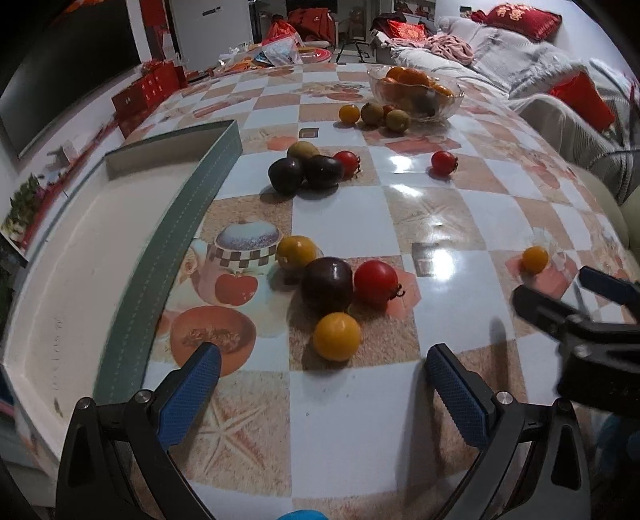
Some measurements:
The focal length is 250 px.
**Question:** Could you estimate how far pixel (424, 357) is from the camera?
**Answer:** 4.4 inches.

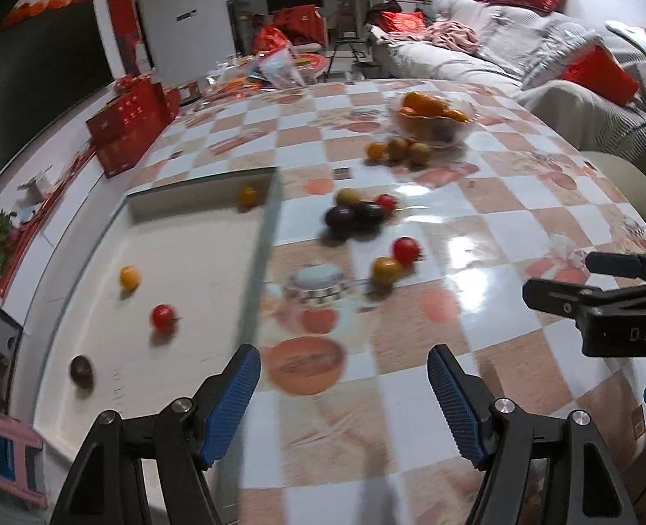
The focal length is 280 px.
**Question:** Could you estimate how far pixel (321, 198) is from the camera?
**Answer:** 11.1 inches.

